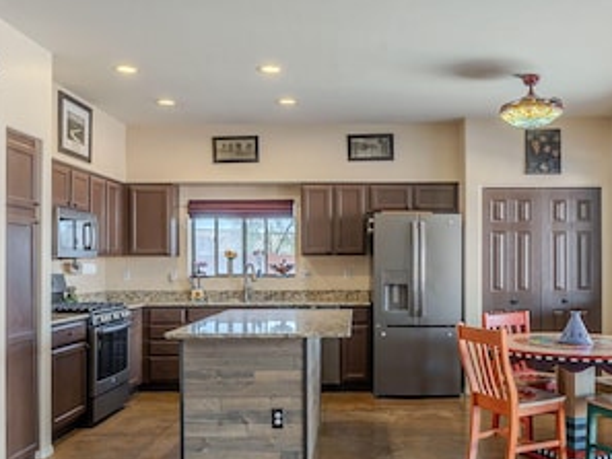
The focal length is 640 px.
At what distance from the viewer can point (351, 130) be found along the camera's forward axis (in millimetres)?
6563

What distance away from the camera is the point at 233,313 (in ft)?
16.6

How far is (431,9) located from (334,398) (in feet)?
12.0

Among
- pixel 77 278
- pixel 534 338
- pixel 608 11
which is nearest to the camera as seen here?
pixel 608 11

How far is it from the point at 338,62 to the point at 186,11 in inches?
48.6

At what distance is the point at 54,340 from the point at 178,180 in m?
2.55

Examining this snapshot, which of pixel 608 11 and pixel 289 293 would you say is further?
pixel 289 293

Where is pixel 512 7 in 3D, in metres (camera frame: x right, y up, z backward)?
(1.13, 1.21, -3.47)

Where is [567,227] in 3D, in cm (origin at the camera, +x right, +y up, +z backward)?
(253, 2, -603)

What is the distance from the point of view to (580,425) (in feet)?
12.3

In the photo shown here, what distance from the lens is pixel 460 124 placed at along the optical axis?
6343 millimetres

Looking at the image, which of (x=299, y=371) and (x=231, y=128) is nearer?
(x=299, y=371)

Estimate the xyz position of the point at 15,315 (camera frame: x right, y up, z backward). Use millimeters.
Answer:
(-1708, -519, -3930)

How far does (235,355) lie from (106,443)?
4.83 feet

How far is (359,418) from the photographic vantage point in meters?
5.11

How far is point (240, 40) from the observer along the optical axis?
161 inches

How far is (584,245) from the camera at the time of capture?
6.01 meters

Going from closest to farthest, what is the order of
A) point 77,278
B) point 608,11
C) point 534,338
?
point 608,11
point 534,338
point 77,278

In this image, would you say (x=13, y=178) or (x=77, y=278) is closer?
(x=13, y=178)

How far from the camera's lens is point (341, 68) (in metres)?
4.65

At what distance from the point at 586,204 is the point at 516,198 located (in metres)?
0.69

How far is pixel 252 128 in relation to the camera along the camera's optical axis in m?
6.61

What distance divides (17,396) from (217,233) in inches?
125
